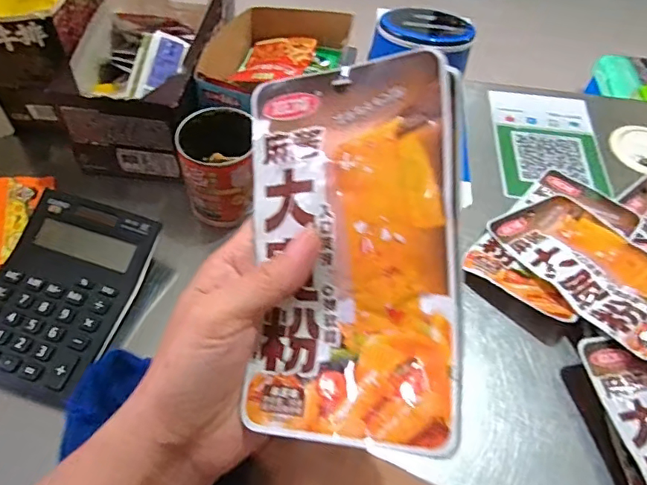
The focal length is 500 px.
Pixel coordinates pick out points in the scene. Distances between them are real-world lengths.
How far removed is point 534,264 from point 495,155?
130 millimetres

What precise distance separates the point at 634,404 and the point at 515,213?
0.168m

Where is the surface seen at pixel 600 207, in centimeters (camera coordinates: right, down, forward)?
(23.4, -2.9, 44.7)

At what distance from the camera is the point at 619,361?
0.345m

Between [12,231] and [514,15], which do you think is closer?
[12,231]

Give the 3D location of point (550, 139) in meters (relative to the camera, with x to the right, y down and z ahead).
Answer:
(0.219, -0.100, 0.507)

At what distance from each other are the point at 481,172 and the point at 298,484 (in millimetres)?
330

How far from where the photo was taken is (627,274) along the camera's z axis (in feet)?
1.275

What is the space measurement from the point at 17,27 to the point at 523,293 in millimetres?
422

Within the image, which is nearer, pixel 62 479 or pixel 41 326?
pixel 62 479

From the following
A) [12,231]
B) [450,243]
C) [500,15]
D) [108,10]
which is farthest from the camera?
[500,15]

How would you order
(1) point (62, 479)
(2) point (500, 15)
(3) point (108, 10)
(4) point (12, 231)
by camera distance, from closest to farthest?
1. (1) point (62, 479)
2. (4) point (12, 231)
3. (3) point (108, 10)
4. (2) point (500, 15)

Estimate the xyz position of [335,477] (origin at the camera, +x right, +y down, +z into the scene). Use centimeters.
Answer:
(0.5, 11.1, 24.0)

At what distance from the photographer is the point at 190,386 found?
198 millimetres

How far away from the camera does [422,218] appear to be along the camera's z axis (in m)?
0.201

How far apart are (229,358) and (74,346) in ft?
0.584

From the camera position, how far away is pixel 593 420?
34.1 centimetres

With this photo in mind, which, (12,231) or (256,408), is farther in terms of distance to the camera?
(12,231)

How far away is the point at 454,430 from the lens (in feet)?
0.610

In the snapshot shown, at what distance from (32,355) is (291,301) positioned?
0.680 feet

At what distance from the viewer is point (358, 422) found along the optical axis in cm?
20.0

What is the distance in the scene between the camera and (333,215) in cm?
21.5

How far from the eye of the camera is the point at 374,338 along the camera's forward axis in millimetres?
207
